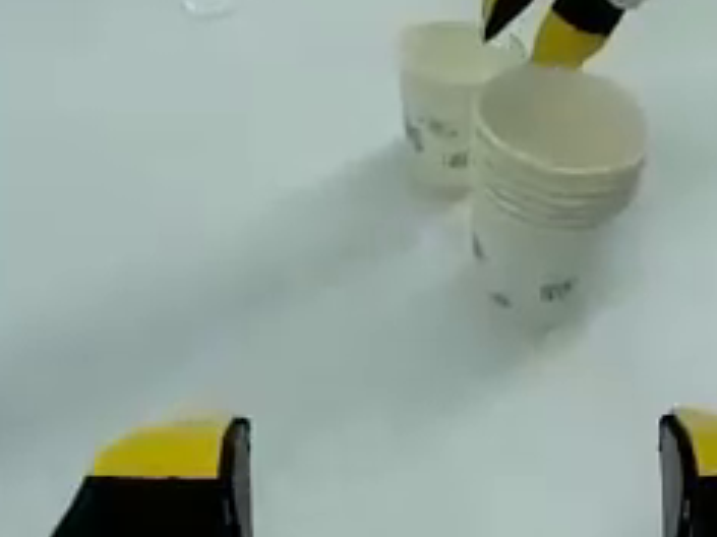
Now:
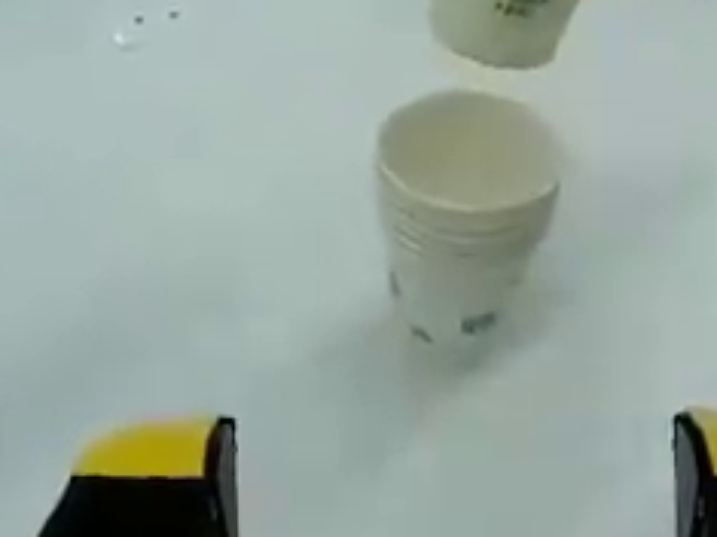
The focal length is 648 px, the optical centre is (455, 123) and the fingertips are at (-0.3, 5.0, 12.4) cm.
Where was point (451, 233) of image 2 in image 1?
[539, 199]
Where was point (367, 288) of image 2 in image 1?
[444, 256]
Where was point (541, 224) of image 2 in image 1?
[625, 195]
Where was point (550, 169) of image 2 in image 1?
[639, 140]
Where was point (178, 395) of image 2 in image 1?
[236, 363]
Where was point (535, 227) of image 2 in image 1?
[619, 197]
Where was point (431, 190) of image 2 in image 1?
[532, 151]
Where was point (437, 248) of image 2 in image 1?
[526, 213]
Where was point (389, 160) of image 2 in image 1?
[486, 122]
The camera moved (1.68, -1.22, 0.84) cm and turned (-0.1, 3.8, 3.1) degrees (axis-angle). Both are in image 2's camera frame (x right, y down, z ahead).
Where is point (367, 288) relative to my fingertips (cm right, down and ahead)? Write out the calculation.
Match in image 1: (444, 256)
Lens distortion: too large to triangulate
Depth: about 33.2 cm
Right of the camera: about -4.6 cm
Down from the camera: about 8.7 cm
From the fingertips = (right, down, depth) - fingertips = (-4.6, 8.7, 33.2) - (-0.3, 5.0, 12.4) = (-4.3, 3.7, 20.8) cm
If I closed now, would that point be between the fingertips? no
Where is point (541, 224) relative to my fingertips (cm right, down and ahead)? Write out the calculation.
Match in image 1: (625, 195)
Lens distortion: too large to triangulate
Depth: about 24.6 cm
Right of the camera = (x - centre x) * depth / focal length = (541 - 455) * 24.6 / 648 = 3.3 cm
Down from the camera = (y - centre y) * depth / focal length = (224 - 123) * 24.6 / 648 = 3.8 cm
From the fingertips = (right, down, depth) - fingertips = (3.3, 3.8, 24.6) - (-0.3, 5.0, 12.4) = (3.6, -1.2, 12.2) cm
If I closed now, would that point be between the fingertips? no
